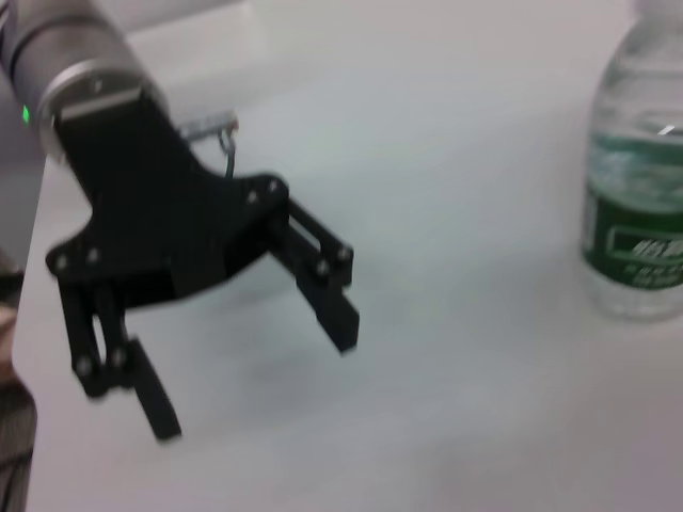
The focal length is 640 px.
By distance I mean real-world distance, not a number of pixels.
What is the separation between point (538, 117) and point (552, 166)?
5.2 centimetres

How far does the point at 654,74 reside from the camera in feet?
0.784

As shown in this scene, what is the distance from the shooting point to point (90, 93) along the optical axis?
0.256 metres

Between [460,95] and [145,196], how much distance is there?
31.7cm

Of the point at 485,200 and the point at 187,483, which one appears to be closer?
the point at 187,483

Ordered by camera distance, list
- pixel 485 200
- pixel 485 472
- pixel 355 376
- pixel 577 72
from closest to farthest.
pixel 485 472
pixel 355 376
pixel 485 200
pixel 577 72

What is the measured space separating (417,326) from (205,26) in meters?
0.430

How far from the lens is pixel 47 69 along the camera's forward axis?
0.843 feet

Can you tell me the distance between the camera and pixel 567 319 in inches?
13.20

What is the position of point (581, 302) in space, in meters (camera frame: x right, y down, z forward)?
(0.122, 0.024, 0.341)

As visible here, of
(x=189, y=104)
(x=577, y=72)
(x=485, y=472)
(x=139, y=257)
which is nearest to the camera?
(x=139, y=257)

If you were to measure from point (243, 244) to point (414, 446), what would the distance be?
0.140 meters

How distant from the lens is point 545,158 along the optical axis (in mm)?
420

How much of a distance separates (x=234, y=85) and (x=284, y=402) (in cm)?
31.8

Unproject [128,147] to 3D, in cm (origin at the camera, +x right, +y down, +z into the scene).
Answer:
(-8.0, -4.0, 23.7)

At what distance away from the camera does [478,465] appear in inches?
11.55

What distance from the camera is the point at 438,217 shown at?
0.403 metres

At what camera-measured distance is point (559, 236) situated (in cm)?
37.4

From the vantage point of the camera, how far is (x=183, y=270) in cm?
20.9

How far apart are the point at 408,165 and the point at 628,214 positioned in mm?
187

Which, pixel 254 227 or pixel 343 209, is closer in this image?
pixel 254 227

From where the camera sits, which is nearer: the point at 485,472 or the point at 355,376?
the point at 485,472

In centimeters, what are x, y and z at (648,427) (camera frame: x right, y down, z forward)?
(13.3, 7.6, 29.0)
